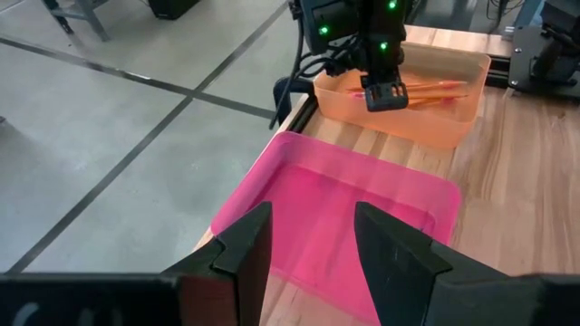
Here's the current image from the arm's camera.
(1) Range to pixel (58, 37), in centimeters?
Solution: 328.1
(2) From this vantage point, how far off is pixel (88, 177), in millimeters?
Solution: 1862
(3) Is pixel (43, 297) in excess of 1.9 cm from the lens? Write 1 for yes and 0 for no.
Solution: 1
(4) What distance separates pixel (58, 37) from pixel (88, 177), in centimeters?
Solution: 247.2
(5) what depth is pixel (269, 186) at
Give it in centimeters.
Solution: 46.1
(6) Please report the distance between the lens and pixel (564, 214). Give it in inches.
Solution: 14.9
